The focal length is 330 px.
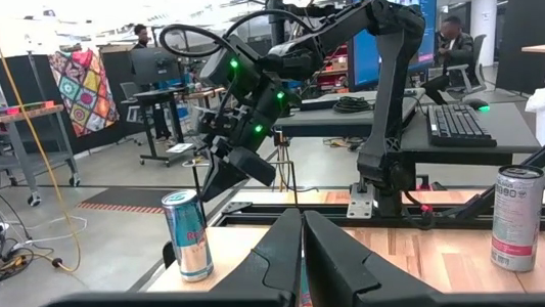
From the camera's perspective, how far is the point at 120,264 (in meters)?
2.22

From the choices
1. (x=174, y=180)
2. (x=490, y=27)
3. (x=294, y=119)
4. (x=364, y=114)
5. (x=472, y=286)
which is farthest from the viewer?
(x=490, y=27)

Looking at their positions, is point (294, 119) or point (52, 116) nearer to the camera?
point (294, 119)

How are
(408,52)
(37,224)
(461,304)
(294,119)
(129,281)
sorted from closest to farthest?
1. (461,304)
2. (408,52)
3. (294,119)
4. (129,281)
5. (37,224)

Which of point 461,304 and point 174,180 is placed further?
point 174,180

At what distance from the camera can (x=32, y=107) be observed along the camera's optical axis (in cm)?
370.0

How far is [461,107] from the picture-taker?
117.8cm

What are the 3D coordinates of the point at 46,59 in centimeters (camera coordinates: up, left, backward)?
(140.5, 339.4, -497.1)

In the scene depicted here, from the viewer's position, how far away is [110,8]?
210.57 inches

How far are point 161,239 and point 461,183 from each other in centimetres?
234.9

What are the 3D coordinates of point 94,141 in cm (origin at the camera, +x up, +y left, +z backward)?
(19.5, 296.6, -549.6)

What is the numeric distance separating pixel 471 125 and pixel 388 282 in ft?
3.50

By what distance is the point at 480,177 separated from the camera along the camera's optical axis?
2616 mm

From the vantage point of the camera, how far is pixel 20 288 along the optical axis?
2094 millimetres

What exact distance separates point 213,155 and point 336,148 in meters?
3.72

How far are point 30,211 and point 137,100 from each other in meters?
1.74

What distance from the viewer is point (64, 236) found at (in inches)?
107.31

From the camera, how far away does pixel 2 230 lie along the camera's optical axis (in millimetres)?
2825

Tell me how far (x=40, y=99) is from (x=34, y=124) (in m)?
1.19

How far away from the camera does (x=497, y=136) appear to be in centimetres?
89.8

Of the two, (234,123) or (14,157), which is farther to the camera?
(14,157)

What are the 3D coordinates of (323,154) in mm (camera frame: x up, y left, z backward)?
(-8, -611, -3969)

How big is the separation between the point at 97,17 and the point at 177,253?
6.04m
